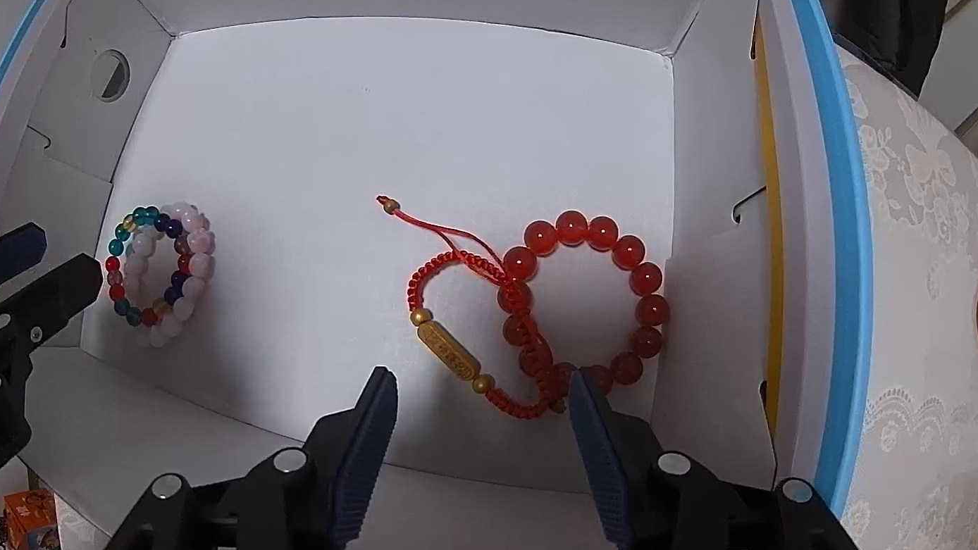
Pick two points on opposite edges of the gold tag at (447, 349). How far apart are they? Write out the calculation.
Actual span ≈ 3.0 cm
Opposite edges: (422, 324), (474, 376)
Span in pixels = sqrt((474 - 422)^2 + (376 - 324)^2) = 74 px
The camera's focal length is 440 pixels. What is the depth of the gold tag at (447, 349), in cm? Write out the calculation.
Distance from the camera = focal length * actual span / span in pixels = 440 * 3.0 / 74 = 17.8 cm
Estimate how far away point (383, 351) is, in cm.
17.7
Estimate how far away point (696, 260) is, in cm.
15.4
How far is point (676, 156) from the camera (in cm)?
18.7
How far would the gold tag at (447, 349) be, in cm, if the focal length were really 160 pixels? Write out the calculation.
Distance from the camera = focal length * actual span / span in pixels = 160 * 3.0 / 74 = 6.5 cm
